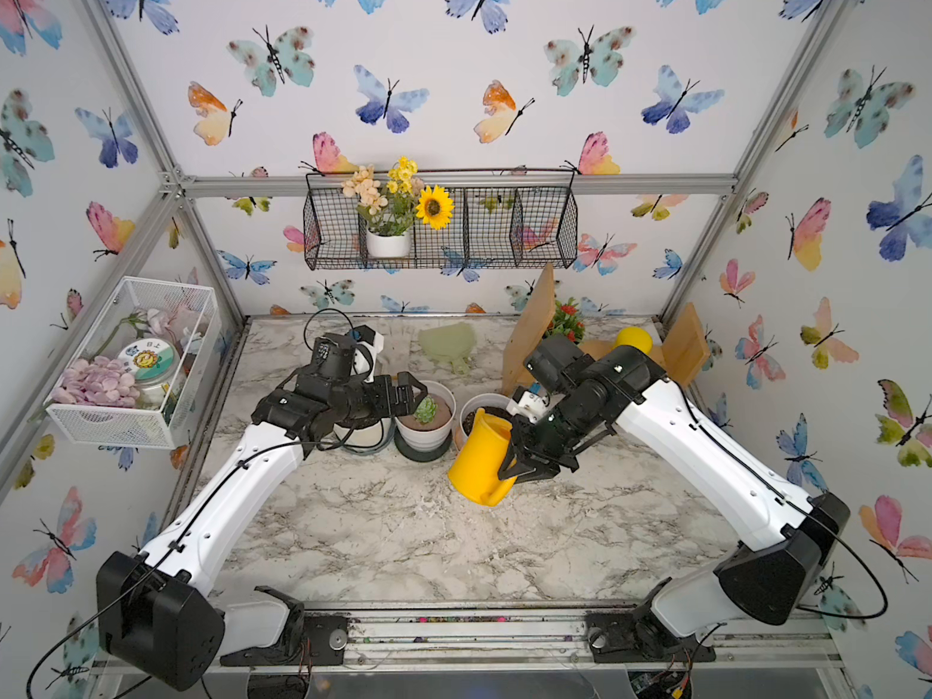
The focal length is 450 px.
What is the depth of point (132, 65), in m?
0.794
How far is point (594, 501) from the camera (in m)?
0.909
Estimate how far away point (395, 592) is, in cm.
80.9
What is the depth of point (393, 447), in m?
0.978
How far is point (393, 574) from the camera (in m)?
0.824
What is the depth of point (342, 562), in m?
0.837
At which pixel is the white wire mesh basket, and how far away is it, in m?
(139, 381), 0.648 m
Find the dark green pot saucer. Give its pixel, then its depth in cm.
(414, 455), 96.0 cm
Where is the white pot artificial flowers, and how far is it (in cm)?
(389, 205), 87.7 cm
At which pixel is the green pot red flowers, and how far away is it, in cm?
(567, 322), 96.3 cm
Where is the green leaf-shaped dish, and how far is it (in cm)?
(453, 344), 118.3 cm
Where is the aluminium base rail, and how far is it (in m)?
(375, 641), 0.763 m
